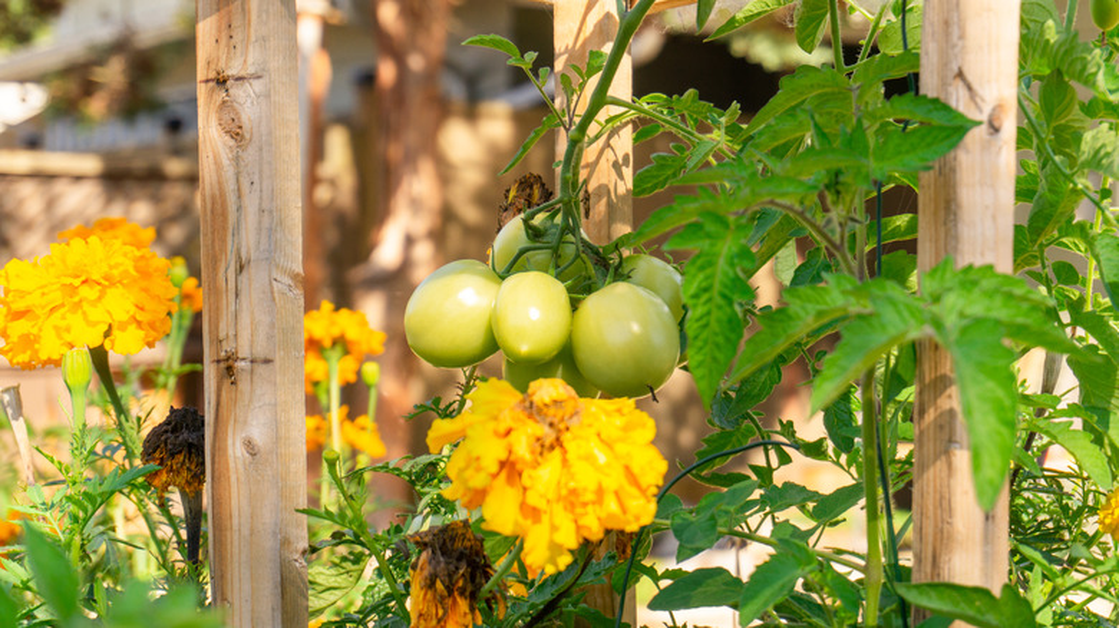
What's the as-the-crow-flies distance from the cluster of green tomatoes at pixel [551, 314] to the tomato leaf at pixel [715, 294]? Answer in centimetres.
15.4
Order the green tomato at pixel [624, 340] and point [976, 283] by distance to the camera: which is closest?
point [976, 283]
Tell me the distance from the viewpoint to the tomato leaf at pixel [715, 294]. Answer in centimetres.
53.4
